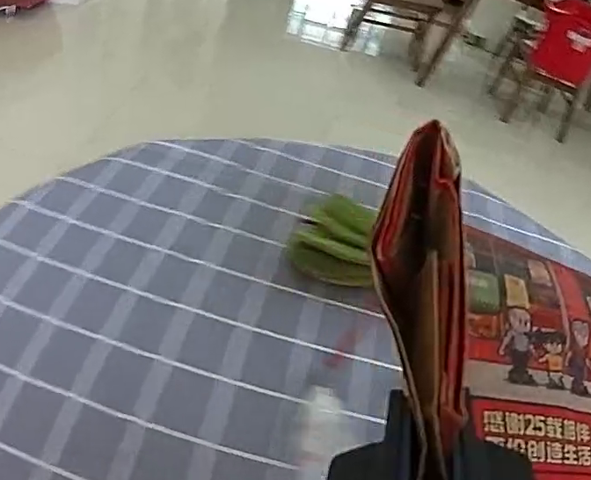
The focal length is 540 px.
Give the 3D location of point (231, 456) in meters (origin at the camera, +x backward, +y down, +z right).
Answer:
(-0.233, 0.097, -0.032)

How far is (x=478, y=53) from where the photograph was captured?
13.051 feet

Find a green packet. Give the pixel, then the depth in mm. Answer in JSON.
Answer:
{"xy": [332, 246], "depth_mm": 332}

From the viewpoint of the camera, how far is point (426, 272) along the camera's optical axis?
0.357 ft

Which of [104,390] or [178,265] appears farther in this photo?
[178,265]

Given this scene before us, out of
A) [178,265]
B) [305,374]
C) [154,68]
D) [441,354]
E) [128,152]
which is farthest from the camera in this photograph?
[154,68]

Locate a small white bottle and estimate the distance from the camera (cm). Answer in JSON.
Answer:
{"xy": [319, 426], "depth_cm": 25.5}

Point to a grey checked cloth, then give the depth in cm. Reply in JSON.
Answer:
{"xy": [69, 404], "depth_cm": 23.3}

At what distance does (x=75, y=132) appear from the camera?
175.9 cm

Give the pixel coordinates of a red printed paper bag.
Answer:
(561,387)

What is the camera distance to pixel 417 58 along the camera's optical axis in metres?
3.064

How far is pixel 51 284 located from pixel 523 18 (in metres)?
4.061

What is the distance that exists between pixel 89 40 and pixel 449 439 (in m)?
2.757

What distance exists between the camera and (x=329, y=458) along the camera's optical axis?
0.241m

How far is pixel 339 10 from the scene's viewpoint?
150.35 inches

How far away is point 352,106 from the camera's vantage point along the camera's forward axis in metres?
2.435

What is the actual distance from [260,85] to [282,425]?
228.5cm

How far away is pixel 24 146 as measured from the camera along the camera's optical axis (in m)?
1.628

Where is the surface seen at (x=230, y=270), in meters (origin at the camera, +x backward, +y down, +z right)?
(-0.331, 0.018, -0.040)

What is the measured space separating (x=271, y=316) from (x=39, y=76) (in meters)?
2.169
